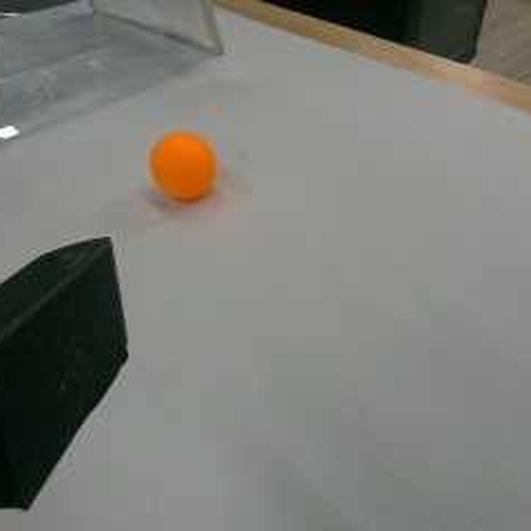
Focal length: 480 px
Question: Scanning this image right to left, as in Arabic, would you reach the orange ball before or after the centre?
Answer: after

Question: Should the operator aim the camera further right or left to frame the orange ball in the middle?
Answer: left

